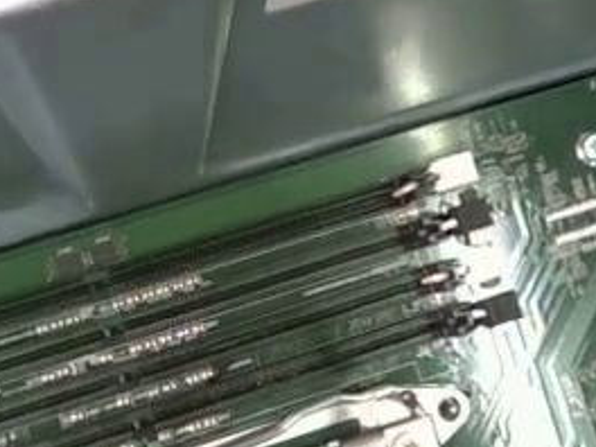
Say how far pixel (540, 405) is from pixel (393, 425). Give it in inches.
1.4 inches

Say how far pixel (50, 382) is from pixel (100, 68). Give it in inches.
4.1 inches

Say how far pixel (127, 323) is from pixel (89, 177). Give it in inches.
1.8 inches

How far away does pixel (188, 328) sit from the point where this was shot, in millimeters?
194 millimeters

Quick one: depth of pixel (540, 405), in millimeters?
204 millimeters

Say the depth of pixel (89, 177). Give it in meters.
0.157 meters

